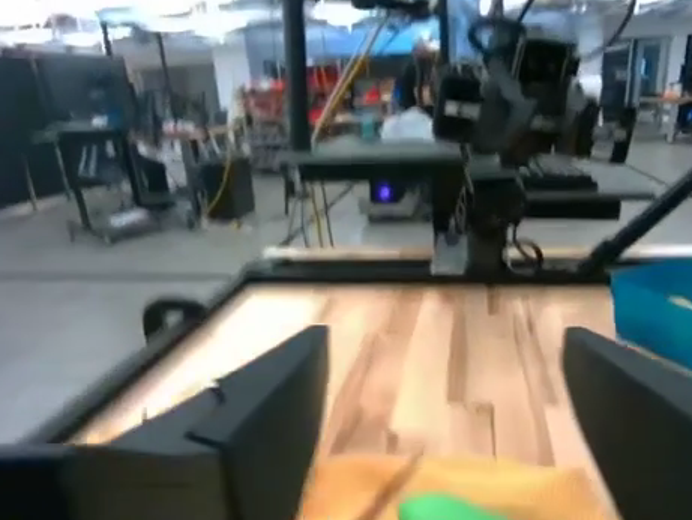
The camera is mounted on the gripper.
**Determine whether the surface at (466, 108) is located at a distance greater than 200 millimeters from the camera.**
Yep

**Is the camera closer to the surface at (517, 78) than to the surface at (294, 163)?**
Yep

**Any idea how far the surface at (496, 108) is from the surface at (659, 9), in millimeters?**
About 4256 millimeters

**Going by depth from the camera, is the surface at (659, 9) the nearer one relative to the surface at (496, 108)?**
Nope

**Which has the larger distance to the camera, the surface at (272, 420) or the surface at (352, 307)?**
The surface at (352, 307)

**Please compute the straight-line distance between the surface at (517, 78) and the surface at (272, 420). I need it in millimeters.**
About 458 millimeters

